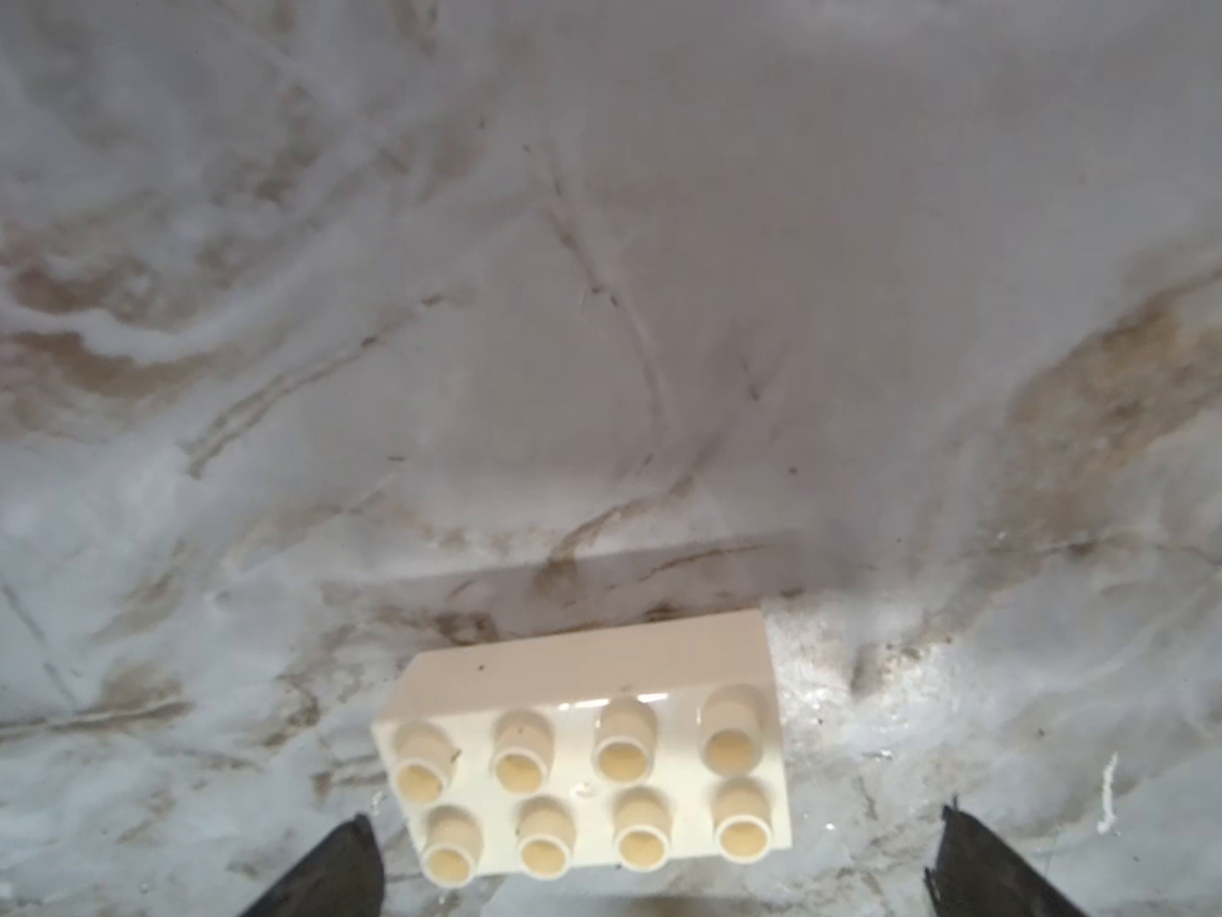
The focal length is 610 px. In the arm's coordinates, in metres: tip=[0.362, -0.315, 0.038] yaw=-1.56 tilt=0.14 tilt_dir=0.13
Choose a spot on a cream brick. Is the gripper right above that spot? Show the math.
Cream brick: at (583, 757)
Going straight down, the gripper lands at: (658, 834)
Error right in the picture ≈ -0.011 m
Error up in the picture ≈ 0.013 m
Picture right, in the arm's axes = (cos(yaw), sin(yaw)) = (cos(-1.56), sin(-1.56)) = (0.011, -1.000)
Picture up, in the arm's axes = (-sin(yaw), cos(yaw)) = (1.000, 0.011)
Move = error right × picture right + error up × picture up = -0.011 × (0.011, -1.000) + 0.013 × (1.000, 0.011) = (0.013, 0.011) m
Goal = tip + move = (0.362, -0.315) + (0.013, 0.011) = (0.375, -0.304) m
Distance to move = √(0.013² + 0.011²) = 0.017 m
Lined up (within 0.02 m)? 0.017 < 0.02, so yes
